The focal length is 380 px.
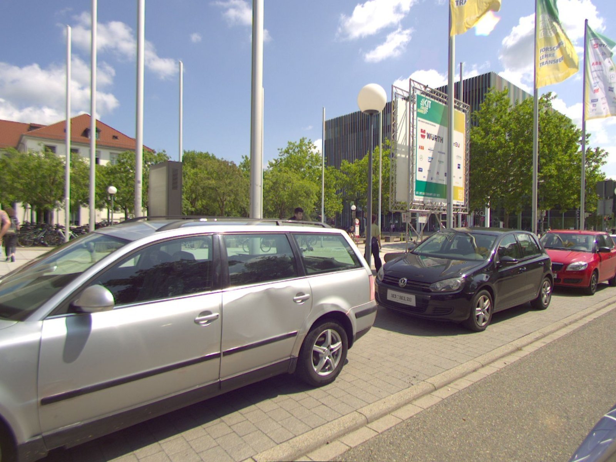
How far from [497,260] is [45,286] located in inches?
334

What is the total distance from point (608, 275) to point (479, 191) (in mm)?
20414

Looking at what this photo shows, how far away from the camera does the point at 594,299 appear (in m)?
8.33

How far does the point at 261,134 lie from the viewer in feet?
18.1

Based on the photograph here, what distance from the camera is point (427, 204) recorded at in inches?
442

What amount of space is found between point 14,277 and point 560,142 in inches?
1333

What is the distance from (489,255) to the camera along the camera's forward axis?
5984 millimetres

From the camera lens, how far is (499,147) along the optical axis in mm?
27761

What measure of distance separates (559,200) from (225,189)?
2325 cm

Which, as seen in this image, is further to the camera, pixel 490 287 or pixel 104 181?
pixel 104 181

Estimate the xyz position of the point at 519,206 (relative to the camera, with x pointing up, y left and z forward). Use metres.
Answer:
(1.74, -15.29, 27.61)

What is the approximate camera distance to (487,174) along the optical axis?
3093 centimetres

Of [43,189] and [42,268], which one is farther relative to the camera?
[43,189]

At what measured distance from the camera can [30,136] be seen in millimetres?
46618

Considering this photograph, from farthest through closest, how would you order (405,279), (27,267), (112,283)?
(405,279)
(112,283)
(27,267)

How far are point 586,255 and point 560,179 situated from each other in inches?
800

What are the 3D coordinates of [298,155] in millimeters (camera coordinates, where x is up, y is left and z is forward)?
(8890, 1107, 46766)

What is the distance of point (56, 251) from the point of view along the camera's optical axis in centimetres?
327

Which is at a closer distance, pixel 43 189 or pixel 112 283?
pixel 112 283

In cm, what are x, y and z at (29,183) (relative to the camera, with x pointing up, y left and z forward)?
(279, 1689, 2325)

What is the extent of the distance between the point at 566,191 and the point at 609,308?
22.3 m

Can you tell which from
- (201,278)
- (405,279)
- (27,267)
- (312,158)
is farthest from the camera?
(312,158)

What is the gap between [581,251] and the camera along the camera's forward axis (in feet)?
30.3
